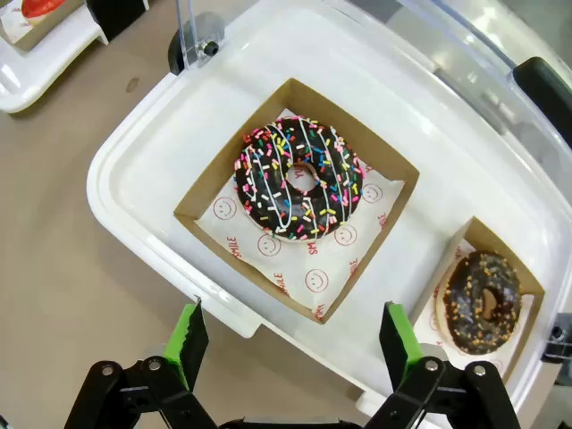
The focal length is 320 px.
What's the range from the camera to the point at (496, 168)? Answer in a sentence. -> The point at (496, 168) lies at roughly 29.4 cm from the camera.
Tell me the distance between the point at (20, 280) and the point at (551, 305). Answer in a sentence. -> The real-world distance between the point at (20, 280) and the point at (551, 305) is approximately 53.7 cm.
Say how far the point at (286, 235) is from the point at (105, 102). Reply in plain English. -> Straight-line distance, the point at (286, 235) to the point at (105, 102): 20.8 cm.
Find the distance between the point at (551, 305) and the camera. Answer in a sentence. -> Along the camera's viewing axis, the point at (551, 305) is 26.3 cm out.
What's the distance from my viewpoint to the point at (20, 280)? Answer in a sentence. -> The distance from the camera to the point at (20, 280) is 21.7 cm.
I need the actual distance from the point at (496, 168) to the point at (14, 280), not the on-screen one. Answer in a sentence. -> The vector from the point at (496, 168) to the point at (14, 280) has a length of 49.2 cm.
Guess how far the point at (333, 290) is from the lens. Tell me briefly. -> The depth of the point at (333, 290) is 24.8 cm.
